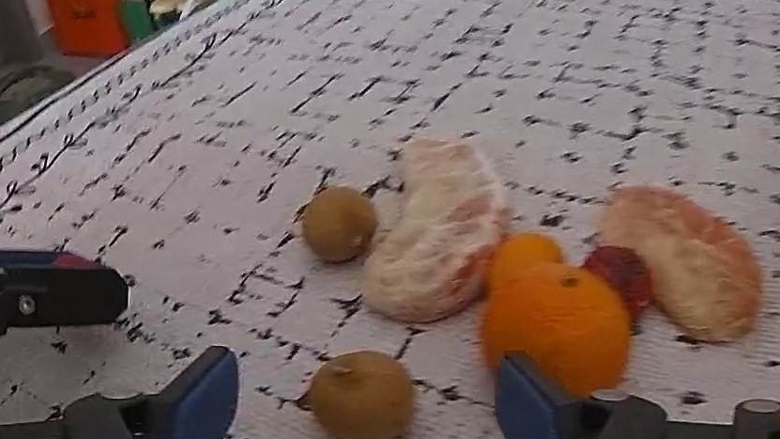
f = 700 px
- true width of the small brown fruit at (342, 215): 26 mm
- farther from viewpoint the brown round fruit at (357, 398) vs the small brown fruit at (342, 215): the small brown fruit
